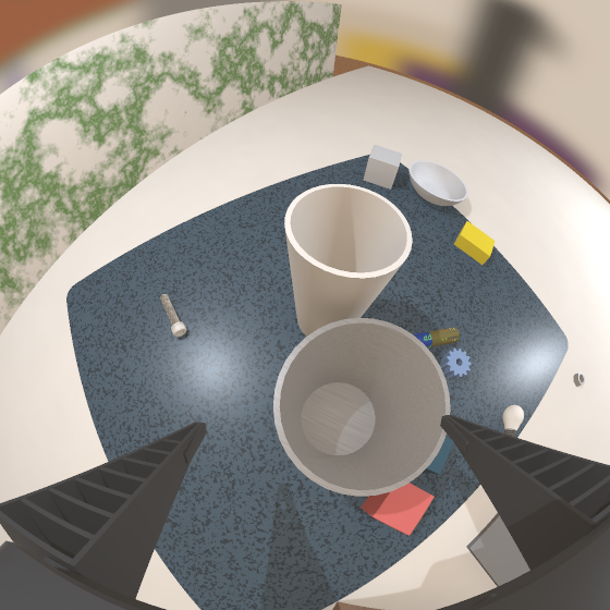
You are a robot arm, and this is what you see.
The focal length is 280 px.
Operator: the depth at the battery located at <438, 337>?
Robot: 22.6 cm.
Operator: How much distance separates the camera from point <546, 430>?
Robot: 19.7 cm.
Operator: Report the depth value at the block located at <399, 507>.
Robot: 14.6 cm.
